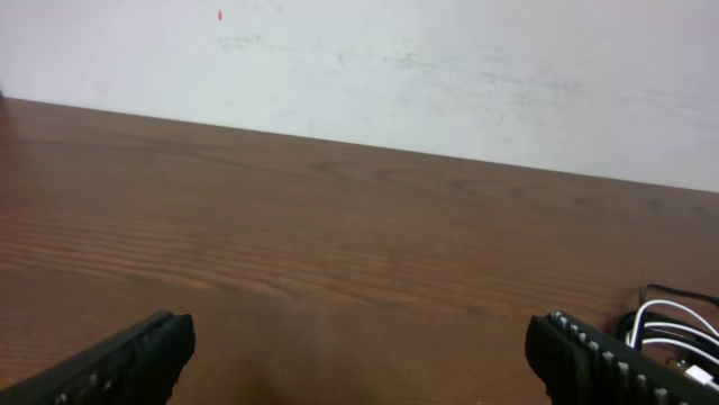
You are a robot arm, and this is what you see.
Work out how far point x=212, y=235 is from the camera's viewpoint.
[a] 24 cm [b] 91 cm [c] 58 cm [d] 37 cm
d
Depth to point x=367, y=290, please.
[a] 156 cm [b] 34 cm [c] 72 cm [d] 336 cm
b
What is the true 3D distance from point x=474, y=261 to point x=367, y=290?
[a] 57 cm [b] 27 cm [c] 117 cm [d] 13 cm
d
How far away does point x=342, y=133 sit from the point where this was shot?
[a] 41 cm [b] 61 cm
b
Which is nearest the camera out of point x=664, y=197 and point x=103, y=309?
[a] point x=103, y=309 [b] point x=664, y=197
a
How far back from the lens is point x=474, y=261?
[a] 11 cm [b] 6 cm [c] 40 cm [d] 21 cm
c
